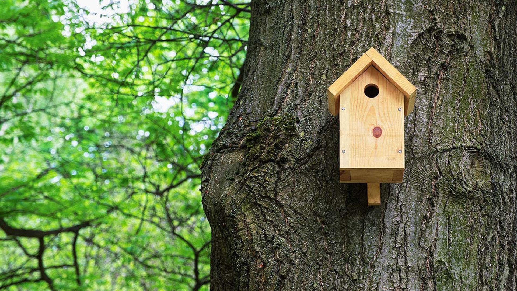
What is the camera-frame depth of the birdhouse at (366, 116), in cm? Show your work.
Edge pixels: (389, 62), (367, 202)
Physical size parallel to the image plane ≈ 31.9 cm
Apparent size = sqrt((389 - 367)^2 + (202 - 62)^2) = 142 px
Focal length ≈ 2230 px
Depth = focal length * physical size / apparent size = 2230 * 31.9 / 142 = 501.0 cm
